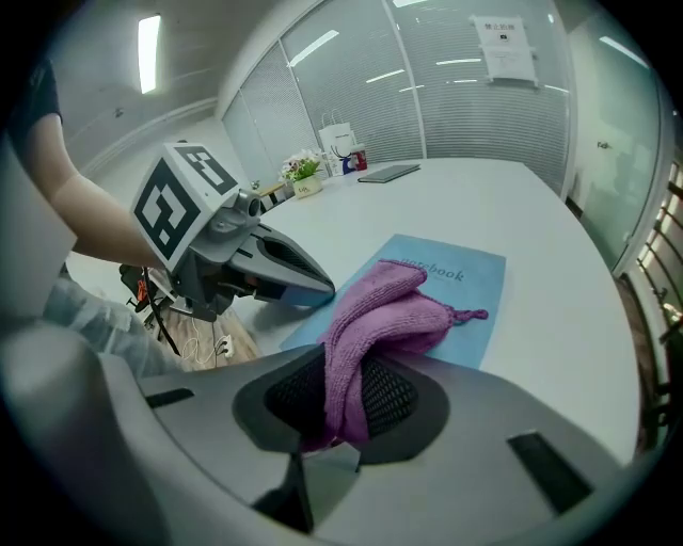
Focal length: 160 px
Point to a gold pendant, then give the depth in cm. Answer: not in view
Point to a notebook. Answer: (470, 283)
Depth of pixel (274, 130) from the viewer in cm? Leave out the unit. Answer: 170.0
